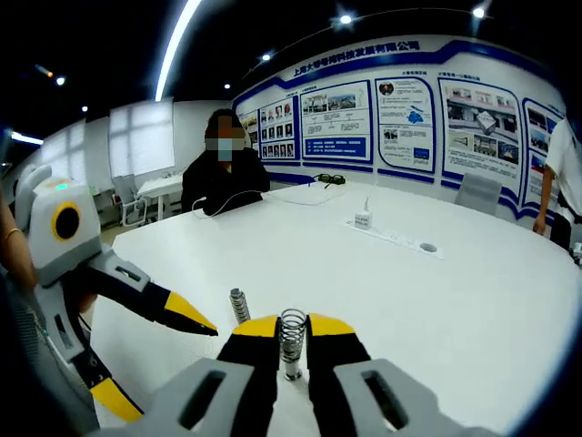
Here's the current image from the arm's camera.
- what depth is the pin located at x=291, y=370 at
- 0.13 m
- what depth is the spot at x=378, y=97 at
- 1.67 m
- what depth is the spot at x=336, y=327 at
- 0.08 m
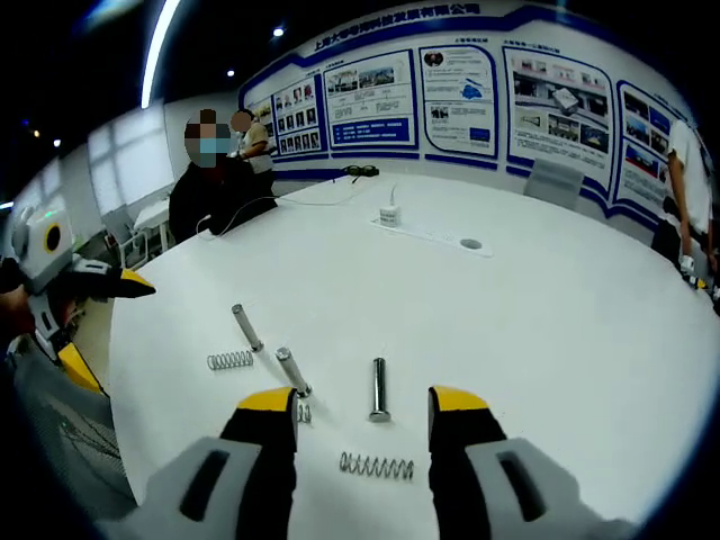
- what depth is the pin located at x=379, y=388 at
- 0.18 m
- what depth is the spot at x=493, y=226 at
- 0.46 m
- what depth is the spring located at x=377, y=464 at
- 0.13 m
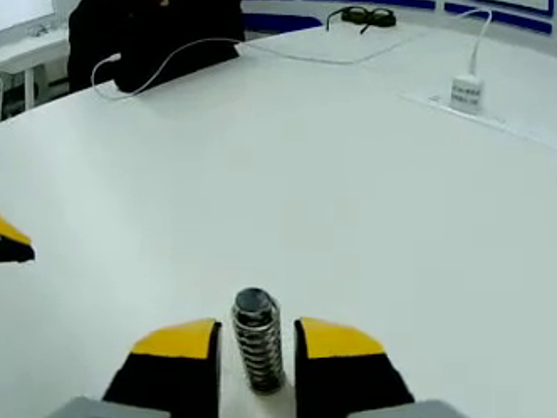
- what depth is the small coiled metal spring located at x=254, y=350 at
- 0.11 m
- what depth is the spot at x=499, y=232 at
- 0.20 m
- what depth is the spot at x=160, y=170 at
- 0.29 m
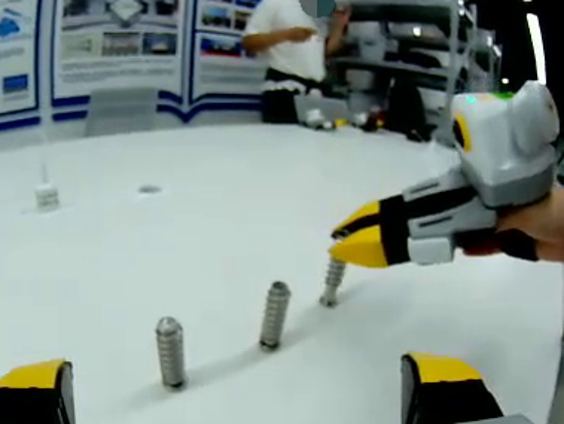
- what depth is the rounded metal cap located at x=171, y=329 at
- 0.16 m
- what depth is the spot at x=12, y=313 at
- 0.19 m
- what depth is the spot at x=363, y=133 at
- 1.52 m
